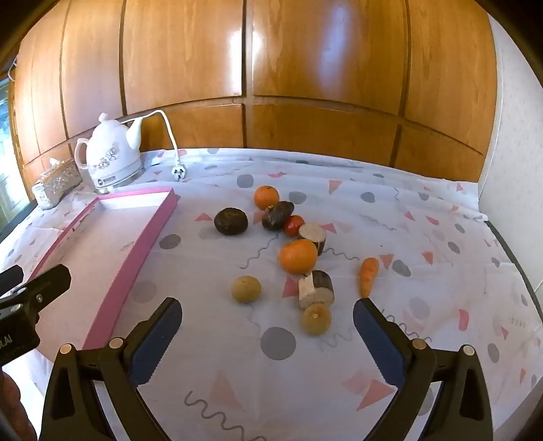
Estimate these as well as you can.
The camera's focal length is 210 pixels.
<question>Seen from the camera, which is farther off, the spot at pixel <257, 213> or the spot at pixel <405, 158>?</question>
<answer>The spot at pixel <405, 158></answer>
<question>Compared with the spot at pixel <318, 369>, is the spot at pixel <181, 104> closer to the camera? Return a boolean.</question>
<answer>False</answer>
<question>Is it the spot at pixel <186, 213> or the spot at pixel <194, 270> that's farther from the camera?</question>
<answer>The spot at pixel <186, 213></answer>
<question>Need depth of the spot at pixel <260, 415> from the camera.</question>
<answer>0.109 m</answer>
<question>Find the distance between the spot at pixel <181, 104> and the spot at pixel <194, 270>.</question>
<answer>0.455 m</answer>
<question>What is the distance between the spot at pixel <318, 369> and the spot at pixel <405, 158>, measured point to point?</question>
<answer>0.542 m</answer>
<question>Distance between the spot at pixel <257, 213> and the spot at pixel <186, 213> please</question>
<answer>0.110 m</answer>
